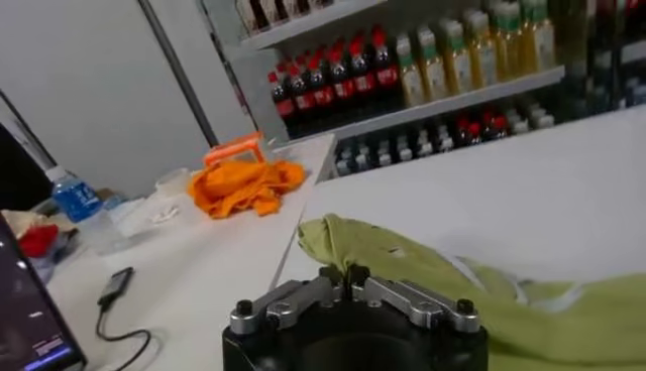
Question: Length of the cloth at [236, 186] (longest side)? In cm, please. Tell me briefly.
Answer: The maximum extent of the cloth at [236, 186] is roughly 23.6 centimeters.

